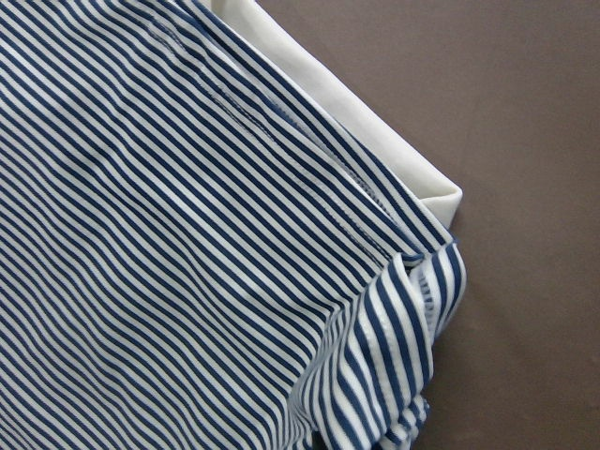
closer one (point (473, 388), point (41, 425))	point (473, 388)
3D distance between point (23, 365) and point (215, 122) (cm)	18.5
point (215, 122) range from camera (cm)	22.9
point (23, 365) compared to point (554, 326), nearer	point (554, 326)
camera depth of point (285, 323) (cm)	22.4
